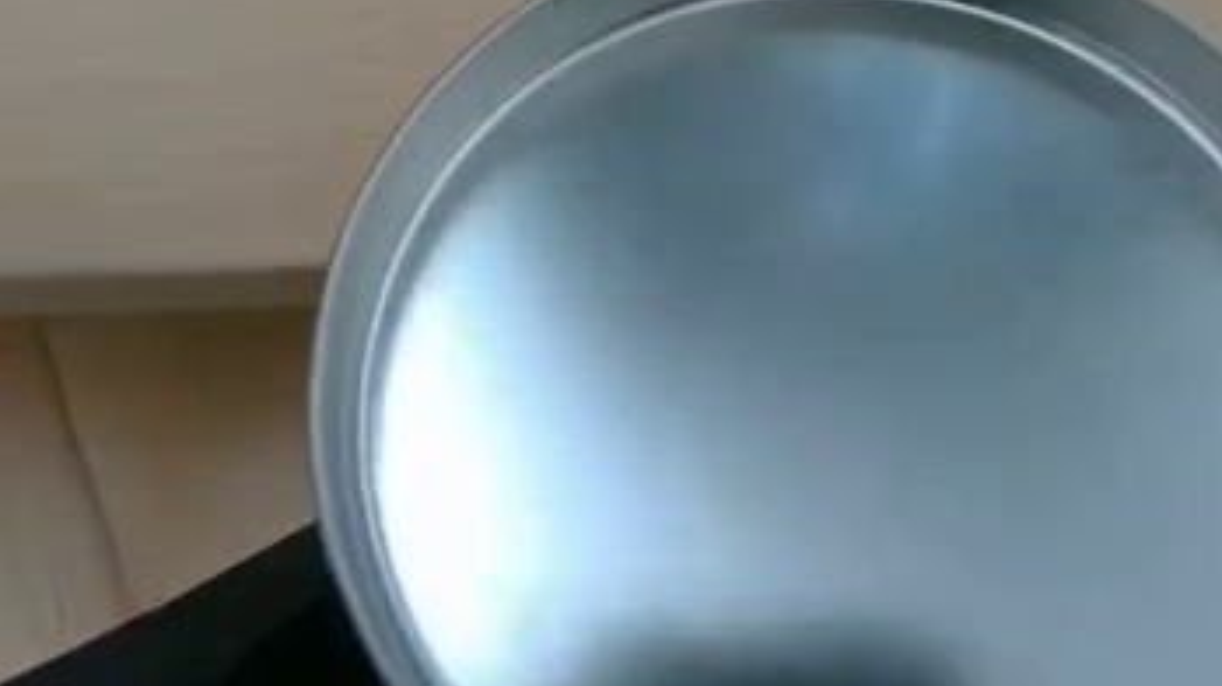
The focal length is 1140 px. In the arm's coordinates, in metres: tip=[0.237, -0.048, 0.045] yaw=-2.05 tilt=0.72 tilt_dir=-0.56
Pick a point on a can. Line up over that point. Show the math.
Can: at (873, 407)
Spot straight below the gripper: (823, 509)
Error right in the picture ~ -0.002 m
Error up in the picture ~ 0.000 m
Picture right, in the arm's axes = (cos(yaw), sin(yaw)) = (cos(-2.05), sin(-2.05)) = (-0.461, -0.887)
Picture up, in the arm's axes = (-sin(yaw), cos(yaw)) = (0.887, -0.461)
Move = error right * picture right + error up * picture up = -0.002 * (-0.461, -0.887) + 0.000 * (0.887, -0.461) = (0.001, 0.002) m
Goal = tip + move = (0.237, -0.048) + (0.001, 0.002) = (0.238, -0.046) m
Length of the move = sqrt(0.001**2 + 0.002**2) = 0.002 m
Lined up already (within 0.02 m)? 0.002 < 0.02, so yes
